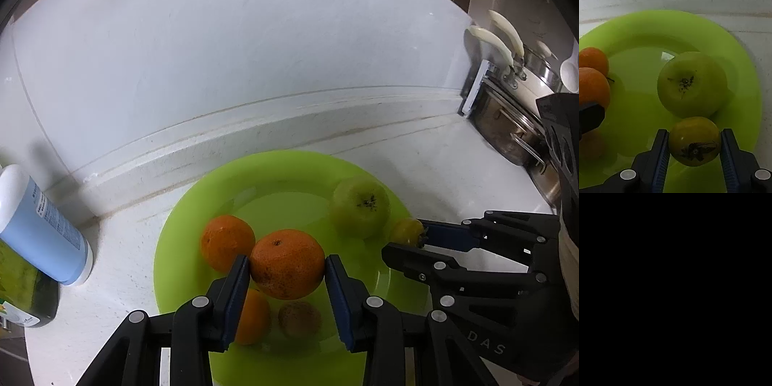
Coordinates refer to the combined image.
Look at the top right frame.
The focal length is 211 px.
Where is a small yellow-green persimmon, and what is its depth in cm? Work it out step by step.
Pixel: (694, 141)
Edges: (668, 141), (721, 141)
Size in the image = 721 - 668 = 53 px
Real size ≈ 2.9 cm
Depth = focal length * real size / size in the image = 211 * 2.9 / 53 = 11.5 cm
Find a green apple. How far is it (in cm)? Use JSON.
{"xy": [692, 84], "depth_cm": 13.6}
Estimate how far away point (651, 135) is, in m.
0.164
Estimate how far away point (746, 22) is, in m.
0.232
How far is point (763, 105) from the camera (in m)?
0.172
